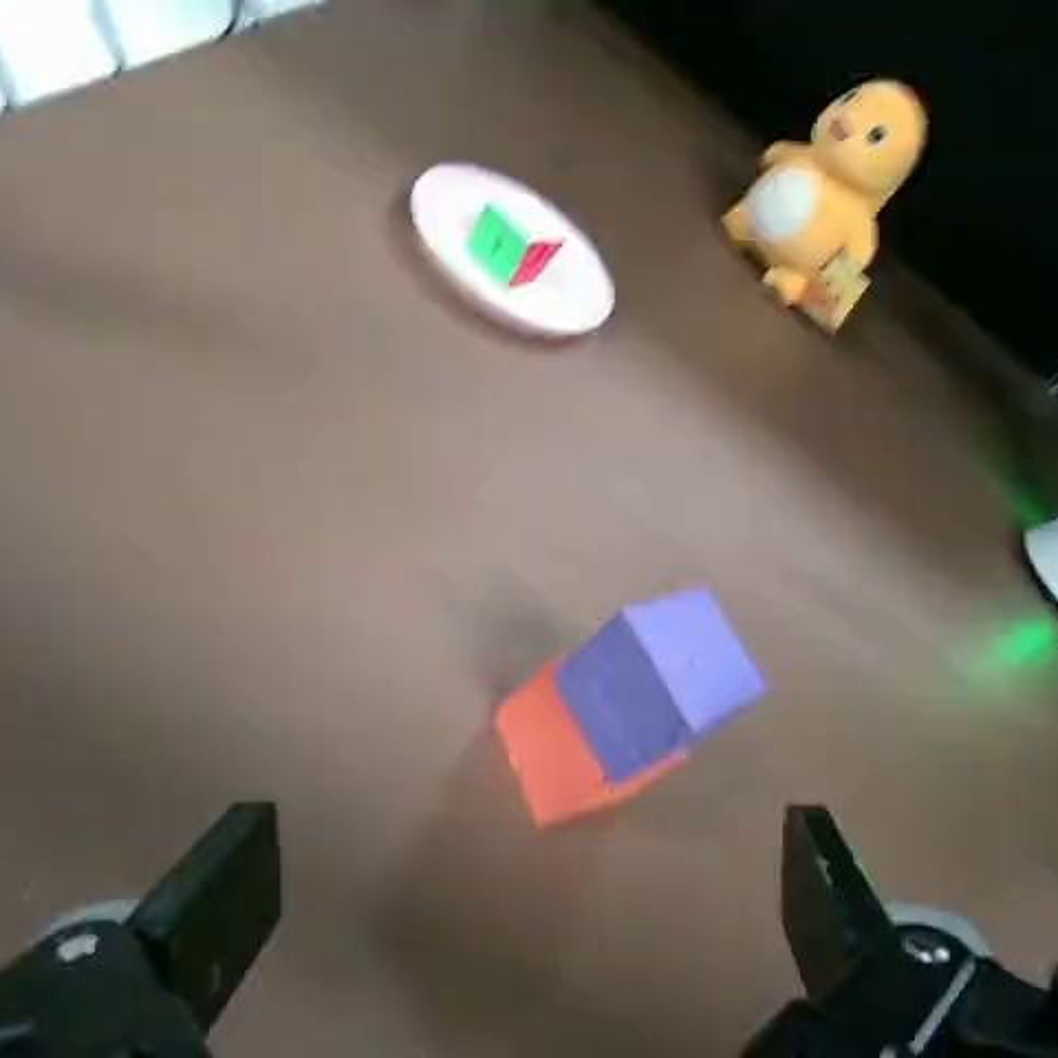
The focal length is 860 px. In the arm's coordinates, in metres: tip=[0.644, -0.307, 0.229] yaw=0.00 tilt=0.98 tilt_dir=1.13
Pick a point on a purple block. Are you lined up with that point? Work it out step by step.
Purple block: pixel (664, 671)
Spot straight below the gripper: (227, 1041)
Offset right in the picture: about 0.116 m
Offset up in the picture: about 0.131 m
Picture right, in the arm's axes = (cos(yaw), sin(yaw)) = (cos(0.00), sin(0.00)) = (1.000, 0.000)
Picture up, in the arm's axes = (-sin(yaw), cos(yaw)) = (0.000, 1.000)
Move = offset right * picture right + offset up * picture up = 0.116 * (1.000, 0.000) + 0.131 * (0.000, 1.000) = (0.116, 0.131) m
Target = tip + move = (0.644, -0.307) + (0.116, 0.131) = (0.760, -0.176) m
Distance to move = sqrt(0.116^2 + 0.131^2) = 0.175 m
Lined up (within 0.02 m)? 0.175 >= 0.02, so no
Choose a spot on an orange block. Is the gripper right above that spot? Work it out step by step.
Orange block: pixel (558, 770)
Spot straight below the gripper: (227, 1041)
Offset right in the picture: about 0.116 m
Offset up in the picture: about 0.124 m
Picture right, in the arm's axes = (cos(yaw), sin(yaw)) = (cos(0.00), sin(0.00)) = (1.000, 0.000)
Picture up, in the arm's axes = (-sin(yaw), cos(yaw)) = (0.000, 1.000)
Move = offset right * picture right + offset up * picture up = 0.116 * (1.000, 0.000) + 0.124 * (0.000, 1.000) = (0.116, 0.124) m
Target = tip + move = (0.644, -0.307) + (0.116, 0.124) = (0.760, -0.183) m
Distance to move = sqrt(0.116^2 + 0.124^2) = 0.170 m
Lined up (within 0.02 m)? 0.170 >= 0.02, so no
